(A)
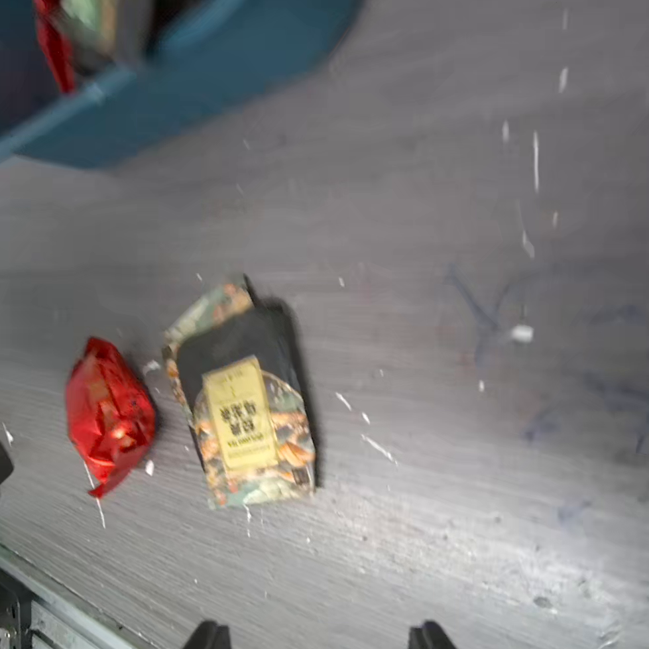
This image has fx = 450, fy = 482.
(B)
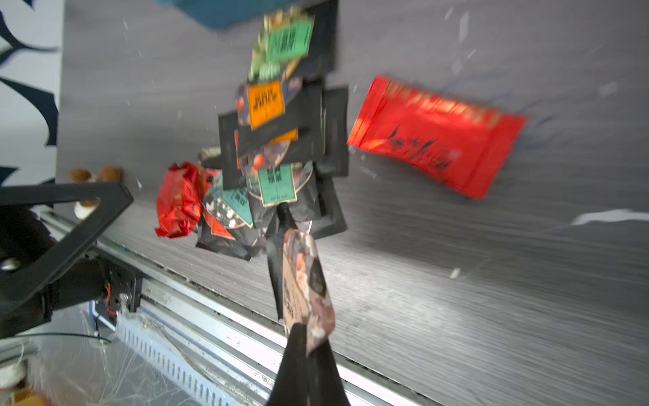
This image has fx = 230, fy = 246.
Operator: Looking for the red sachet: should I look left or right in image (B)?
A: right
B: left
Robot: A
